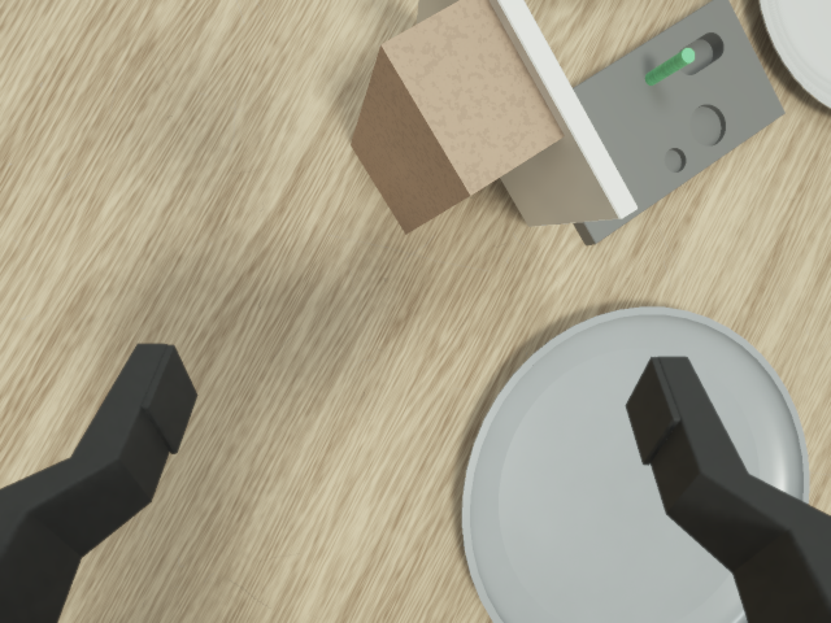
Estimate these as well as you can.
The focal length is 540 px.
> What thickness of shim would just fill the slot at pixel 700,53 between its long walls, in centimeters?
1.6
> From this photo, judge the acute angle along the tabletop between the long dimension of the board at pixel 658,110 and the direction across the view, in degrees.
33
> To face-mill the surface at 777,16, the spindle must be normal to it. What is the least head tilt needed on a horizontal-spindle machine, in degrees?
74
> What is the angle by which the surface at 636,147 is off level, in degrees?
0
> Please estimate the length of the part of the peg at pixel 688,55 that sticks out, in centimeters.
3.0
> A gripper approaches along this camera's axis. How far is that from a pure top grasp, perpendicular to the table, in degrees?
12
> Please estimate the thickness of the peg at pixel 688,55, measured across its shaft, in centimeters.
0.8
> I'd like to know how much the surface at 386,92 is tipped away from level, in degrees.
90
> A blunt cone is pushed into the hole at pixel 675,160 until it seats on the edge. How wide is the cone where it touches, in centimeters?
1.4
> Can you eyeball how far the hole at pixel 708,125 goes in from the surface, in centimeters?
0.4
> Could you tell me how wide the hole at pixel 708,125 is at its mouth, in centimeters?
2.4
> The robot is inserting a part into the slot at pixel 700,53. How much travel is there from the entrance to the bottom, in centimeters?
0.9
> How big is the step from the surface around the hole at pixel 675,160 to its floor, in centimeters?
0.4
